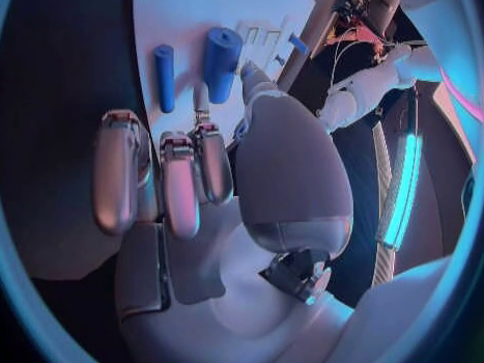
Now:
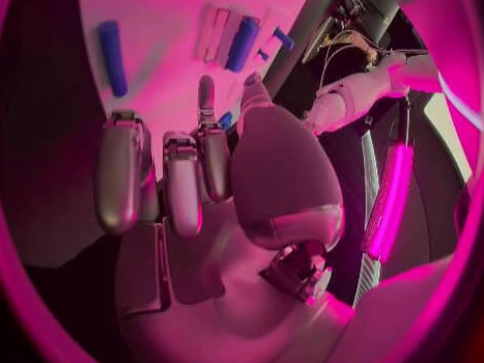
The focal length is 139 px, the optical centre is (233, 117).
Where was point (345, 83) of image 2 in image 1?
[355, 80]
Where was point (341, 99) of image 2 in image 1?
[351, 95]
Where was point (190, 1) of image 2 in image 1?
[226, 23]
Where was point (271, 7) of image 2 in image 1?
[287, 17]
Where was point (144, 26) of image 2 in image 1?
[188, 48]
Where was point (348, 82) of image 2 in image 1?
[357, 78]
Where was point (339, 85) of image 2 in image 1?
[349, 82]
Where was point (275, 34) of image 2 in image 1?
[290, 40]
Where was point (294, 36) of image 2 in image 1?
[306, 39]
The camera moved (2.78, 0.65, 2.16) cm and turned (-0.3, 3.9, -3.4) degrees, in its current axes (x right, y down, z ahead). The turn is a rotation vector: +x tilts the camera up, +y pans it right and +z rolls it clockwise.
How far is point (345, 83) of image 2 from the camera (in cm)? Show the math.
Match in image 1: (355, 80)
Lens distortion: too large to triangulate
Depth ~ 33.4 cm
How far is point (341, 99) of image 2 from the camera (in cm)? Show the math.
Match in image 1: (351, 95)
Lens distortion: too large to triangulate
Depth ~ 31.9 cm
